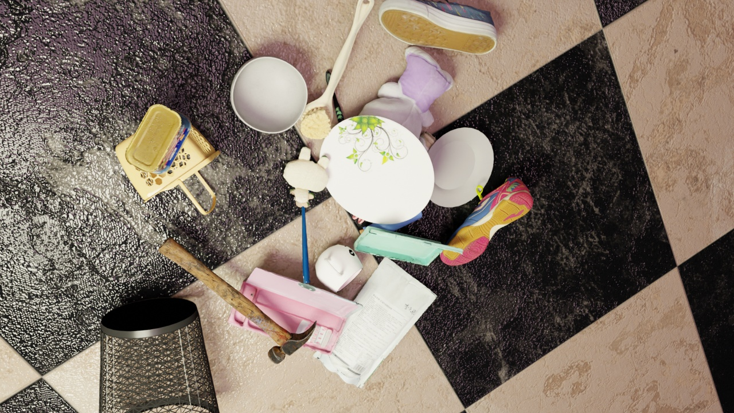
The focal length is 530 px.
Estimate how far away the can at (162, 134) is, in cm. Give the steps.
Edges: (173, 110), (142, 170)
Actual size ≈ 9.7 cm
Size in the image = √((173 - 142)² + (170 - 110)²) = 68 px
Depth = focal length · actual size / size in the image = 530 · 9.7 / 68 = 75.6 cm
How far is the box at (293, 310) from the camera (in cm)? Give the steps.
Edges: (240, 291), (343, 326)
Actual size ≈ 22.1 cm
Size in the image = √((343 - 240)² + (326 - 291)²) = 109 px
Depth = focal length · actual size / size in the image = 530 · 22.1 / 109 = 107.5 cm
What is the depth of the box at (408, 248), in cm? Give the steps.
Edges: (361, 232), (460, 254)
Actual size ≈ 20.5 cm
Size in the image = √((460 - 361)² + (254 - 232)²) = 101 px
Depth = focal length · actual size / size in the image = 530 · 20.5 / 101 = 107.6 cm
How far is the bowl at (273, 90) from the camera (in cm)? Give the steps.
Edges: (230, 95), (307, 95)
Actual size ≈ 13.9 cm
Size in the image = 307 - 230 = 77 px
Depth = focal length · actual size / size in the image = 530 · 13.9 / 77 = 95.7 cm
